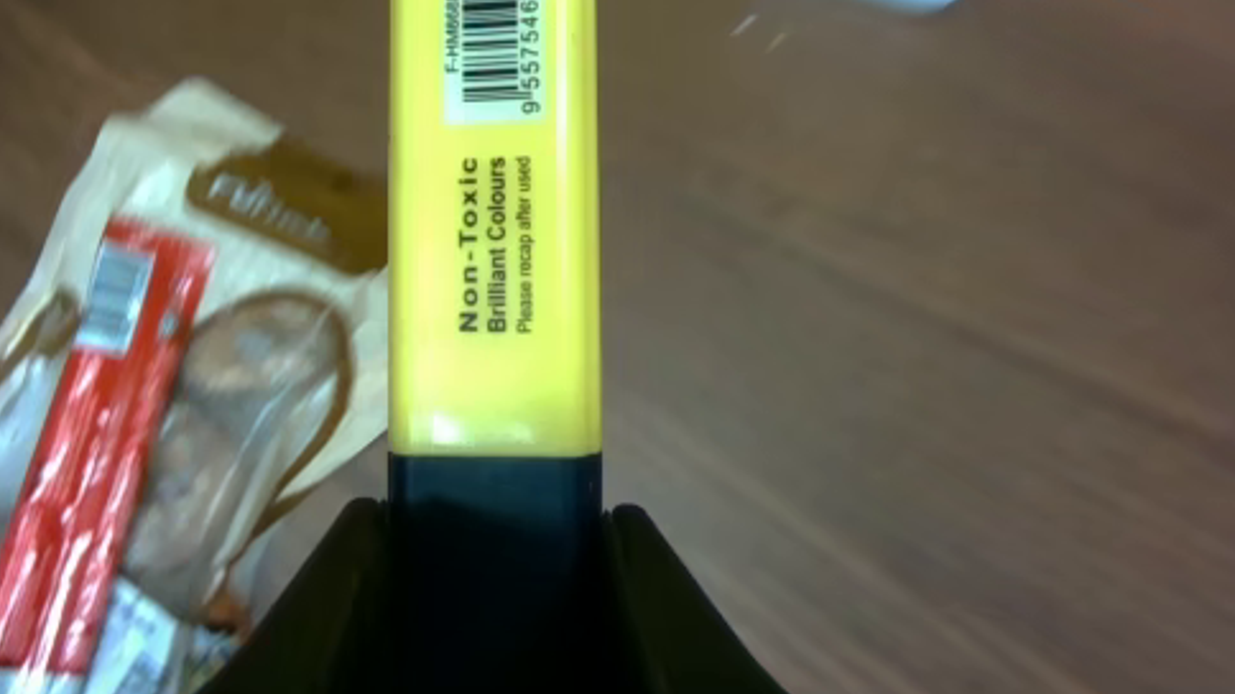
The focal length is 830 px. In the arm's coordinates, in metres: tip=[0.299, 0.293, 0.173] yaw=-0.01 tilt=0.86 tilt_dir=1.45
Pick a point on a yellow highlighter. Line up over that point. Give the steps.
Yellow highlighter: pixel (496, 179)
Spot straight below the gripper: (506, 547)
Offset right in the picture ≈ -0.004 m
Offset up in the picture ≈ 0.035 m
Picture right, in the arm's axes = (cos(yaw), sin(yaw)) = (cos(-0.01), sin(-0.01)) = (1.000, -0.010)
Picture up, in the arm's axes = (-sin(yaw), cos(yaw)) = (0.010, 1.000)
Move = offset right × picture right + offset up × picture up = -0.004 × (1.000, -0.010) + 0.035 × (0.010, 1.000) = (-0.004, 0.035) m
New position = tip + move = (0.299, 0.293) + (-0.004, 0.035) = (0.295, 0.328) m
Distance to move = √((-0.004)² + 0.035²) = 0.035 m
Lined up already (within 0.02 m)? 0.035 ≥ 0.02, so no
